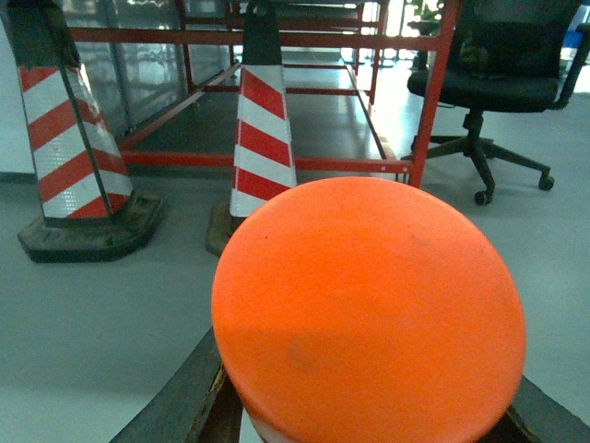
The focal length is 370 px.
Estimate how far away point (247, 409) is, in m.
0.063
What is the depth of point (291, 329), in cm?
6.2
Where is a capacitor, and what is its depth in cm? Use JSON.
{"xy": [369, 305], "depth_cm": 6.1}
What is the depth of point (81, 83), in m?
0.994
